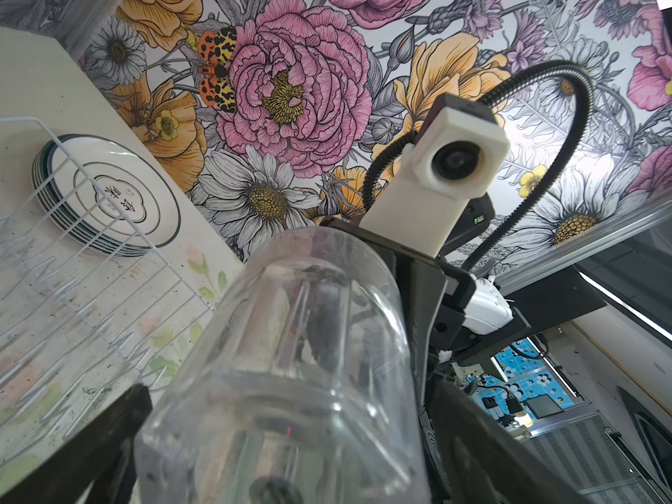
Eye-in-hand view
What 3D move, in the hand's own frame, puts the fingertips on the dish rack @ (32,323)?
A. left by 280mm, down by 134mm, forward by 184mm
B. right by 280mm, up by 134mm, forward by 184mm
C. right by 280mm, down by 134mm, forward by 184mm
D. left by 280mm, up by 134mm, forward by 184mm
A. left by 280mm, down by 134mm, forward by 184mm

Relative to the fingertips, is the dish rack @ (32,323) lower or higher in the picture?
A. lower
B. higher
B. higher

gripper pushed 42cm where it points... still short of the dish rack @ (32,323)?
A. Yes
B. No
B. No

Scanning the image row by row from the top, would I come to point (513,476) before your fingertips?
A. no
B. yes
A. no

